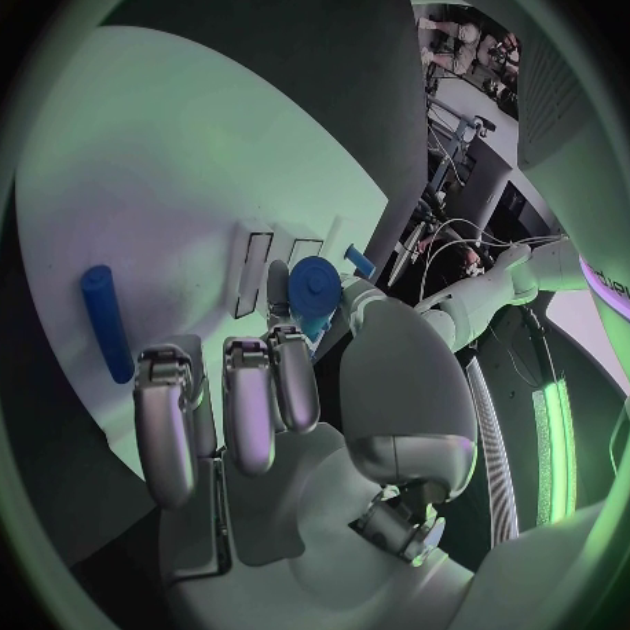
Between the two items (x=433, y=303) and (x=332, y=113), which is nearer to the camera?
(x=332, y=113)

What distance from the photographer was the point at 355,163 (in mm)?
154

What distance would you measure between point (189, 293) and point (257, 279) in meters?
0.04

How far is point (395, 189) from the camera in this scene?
0.972 ft

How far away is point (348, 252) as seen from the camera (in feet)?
0.77

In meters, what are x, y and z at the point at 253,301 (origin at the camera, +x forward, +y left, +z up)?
(0.131, 0.045, 0.008)

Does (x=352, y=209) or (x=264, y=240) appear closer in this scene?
(x=264, y=240)

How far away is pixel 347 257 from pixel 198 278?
189mm

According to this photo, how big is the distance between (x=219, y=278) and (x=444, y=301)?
0.41 m

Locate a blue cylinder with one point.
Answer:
(106, 321)

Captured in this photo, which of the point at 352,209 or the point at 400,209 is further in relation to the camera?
the point at 400,209

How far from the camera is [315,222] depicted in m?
0.16

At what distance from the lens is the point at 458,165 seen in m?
0.96

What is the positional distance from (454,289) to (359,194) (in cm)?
29.9

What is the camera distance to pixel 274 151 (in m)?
0.09

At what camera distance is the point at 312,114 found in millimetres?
92

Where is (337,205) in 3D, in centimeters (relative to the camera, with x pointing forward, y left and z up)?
(17.1, -2.2, 8.7)

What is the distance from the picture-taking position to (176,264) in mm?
79
